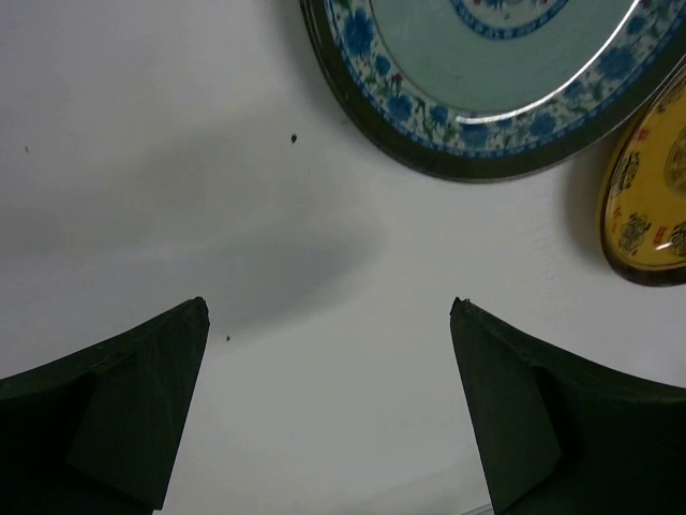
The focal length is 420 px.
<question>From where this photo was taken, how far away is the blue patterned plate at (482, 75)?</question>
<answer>Roughly 15.6 cm</answer>
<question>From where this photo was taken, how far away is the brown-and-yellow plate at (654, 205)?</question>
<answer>Roughly 21.5 cm</answer>
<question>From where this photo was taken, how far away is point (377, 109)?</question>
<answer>Roughly 14.7 cm</answer>
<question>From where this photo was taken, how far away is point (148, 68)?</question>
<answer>Roughly 13.4 cm</answer>
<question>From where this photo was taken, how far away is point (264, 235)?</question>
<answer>Roughly 17.8 cm</answer>
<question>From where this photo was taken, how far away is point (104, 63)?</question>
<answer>Roughly 13.1 cm</answer>
